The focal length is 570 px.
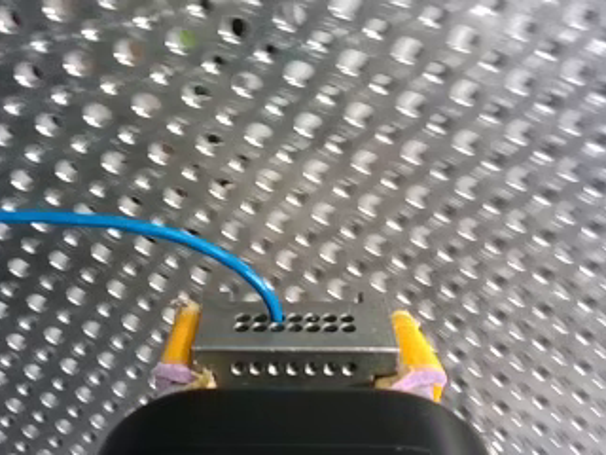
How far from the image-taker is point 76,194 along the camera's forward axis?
0.24 metres

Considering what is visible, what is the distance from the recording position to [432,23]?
204 millimetres

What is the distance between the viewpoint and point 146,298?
0.27 meters

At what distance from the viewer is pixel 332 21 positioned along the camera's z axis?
0.20 meters

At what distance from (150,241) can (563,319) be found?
0.19 m

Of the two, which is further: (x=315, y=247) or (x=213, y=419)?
(x=315, y=247)

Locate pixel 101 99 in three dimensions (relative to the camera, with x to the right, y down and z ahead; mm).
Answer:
(-77, -49, 219)

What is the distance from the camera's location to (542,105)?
0.715 ft

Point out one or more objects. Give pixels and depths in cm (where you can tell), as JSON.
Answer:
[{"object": "connector", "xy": [294, 345], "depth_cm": 10.9}, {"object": "blue cable", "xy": [74, 220]}]

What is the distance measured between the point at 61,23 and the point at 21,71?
25 mm

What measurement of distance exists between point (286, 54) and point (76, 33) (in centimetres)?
7.6

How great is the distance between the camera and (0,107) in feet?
0.72

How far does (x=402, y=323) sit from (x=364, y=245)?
0.12 metres

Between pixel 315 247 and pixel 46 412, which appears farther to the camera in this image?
pixel 46 412

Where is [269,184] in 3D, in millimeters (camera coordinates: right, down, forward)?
(-14, -18, 235)

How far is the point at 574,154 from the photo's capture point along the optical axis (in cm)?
22.7

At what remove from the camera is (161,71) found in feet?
0.70
